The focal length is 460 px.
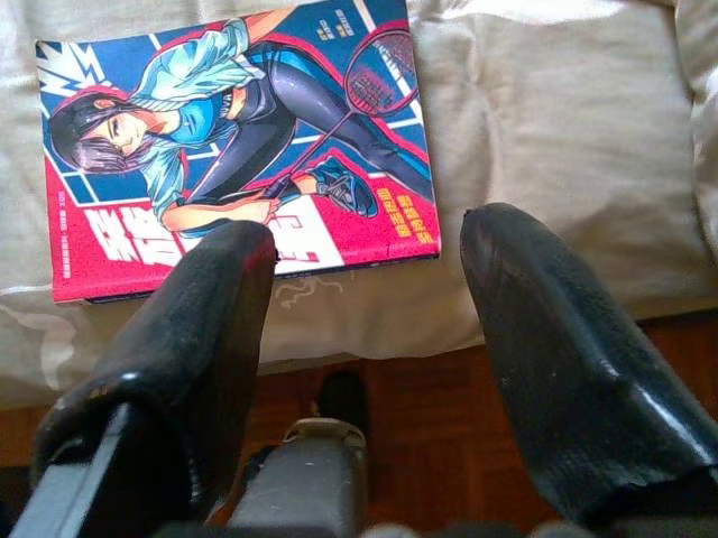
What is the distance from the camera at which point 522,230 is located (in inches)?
3.06

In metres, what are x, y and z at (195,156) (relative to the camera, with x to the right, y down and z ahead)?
(-0.085, -0.058, 0.239)

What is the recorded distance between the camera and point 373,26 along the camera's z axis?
0.243 m

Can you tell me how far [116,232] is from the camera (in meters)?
0.236

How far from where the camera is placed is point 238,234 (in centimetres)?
8.4

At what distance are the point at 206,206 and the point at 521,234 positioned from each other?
0.633 feet

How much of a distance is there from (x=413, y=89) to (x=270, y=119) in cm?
7.8

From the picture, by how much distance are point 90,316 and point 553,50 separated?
0.299m

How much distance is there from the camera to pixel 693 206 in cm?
24.3

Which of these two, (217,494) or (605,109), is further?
(605,109)

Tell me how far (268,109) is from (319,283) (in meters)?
0.098

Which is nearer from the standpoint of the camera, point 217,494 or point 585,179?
point 217,494

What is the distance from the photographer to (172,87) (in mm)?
247

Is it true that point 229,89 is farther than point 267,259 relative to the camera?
Yes

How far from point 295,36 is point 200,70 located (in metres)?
0.056

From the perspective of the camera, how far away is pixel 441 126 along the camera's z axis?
244 mm

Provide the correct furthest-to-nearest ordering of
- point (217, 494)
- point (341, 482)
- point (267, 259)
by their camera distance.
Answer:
point (341, 482), point (267, 259), point (217, 494)

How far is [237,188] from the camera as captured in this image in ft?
0.772

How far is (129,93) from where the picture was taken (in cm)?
24.8

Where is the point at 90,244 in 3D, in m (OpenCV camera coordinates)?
(-0.140, -0.010, 0.235)

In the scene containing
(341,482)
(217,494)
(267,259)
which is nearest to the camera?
(217,494)

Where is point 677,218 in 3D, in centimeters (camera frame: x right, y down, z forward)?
(17.8, -2.5, 24.4)

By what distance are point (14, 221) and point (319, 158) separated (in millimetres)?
176
